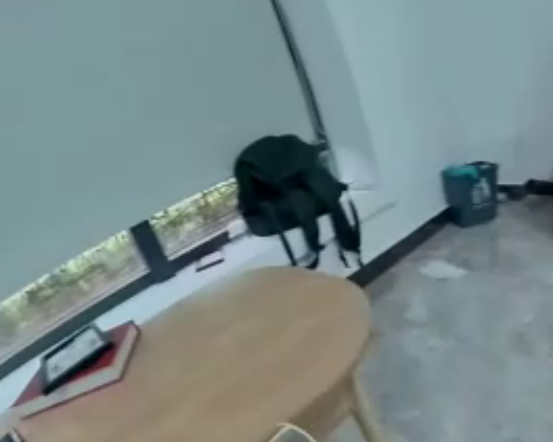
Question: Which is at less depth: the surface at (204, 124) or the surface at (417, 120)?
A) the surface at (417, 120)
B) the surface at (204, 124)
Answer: B

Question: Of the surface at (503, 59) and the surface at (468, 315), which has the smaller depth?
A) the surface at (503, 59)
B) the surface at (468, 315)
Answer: B

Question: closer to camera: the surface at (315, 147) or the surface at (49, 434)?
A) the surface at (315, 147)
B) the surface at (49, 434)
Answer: B

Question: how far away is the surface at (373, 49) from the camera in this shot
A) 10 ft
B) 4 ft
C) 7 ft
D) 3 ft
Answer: B

